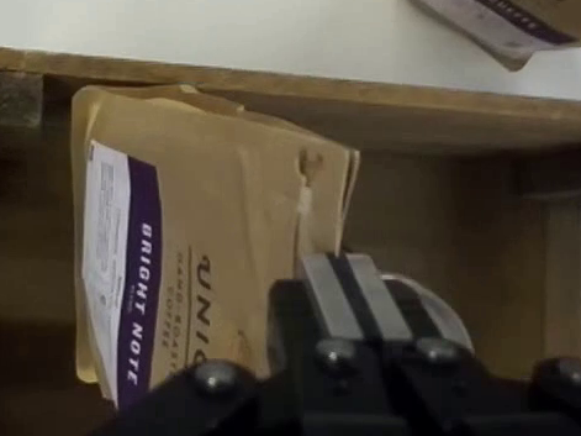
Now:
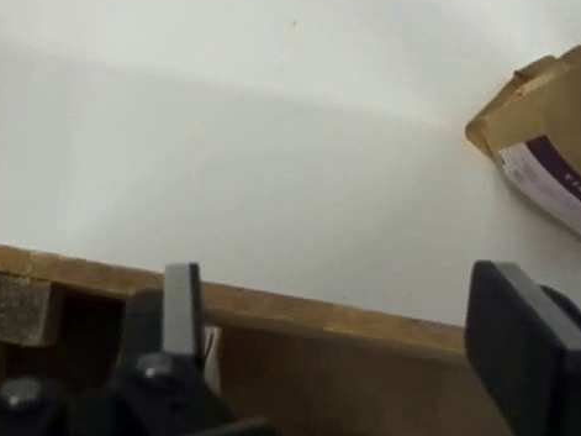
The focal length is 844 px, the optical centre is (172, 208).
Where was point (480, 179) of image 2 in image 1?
out of view
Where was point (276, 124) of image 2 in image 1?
out of view
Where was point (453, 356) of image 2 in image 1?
[374, 108]
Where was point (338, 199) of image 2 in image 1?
[264, 21]
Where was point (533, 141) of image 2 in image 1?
out of view
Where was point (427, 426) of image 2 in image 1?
[355, 207]
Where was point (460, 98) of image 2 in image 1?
out of view
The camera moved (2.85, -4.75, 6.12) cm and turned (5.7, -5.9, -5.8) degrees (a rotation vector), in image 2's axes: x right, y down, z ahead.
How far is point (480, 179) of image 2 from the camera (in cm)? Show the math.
Same point in image 1: out of view, so can't triangulate
Depth ~ 44.8 cm
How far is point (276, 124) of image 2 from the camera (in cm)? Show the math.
Same point in image 1: out of view, so can't triangulate
Depth ~ 44.5 cm
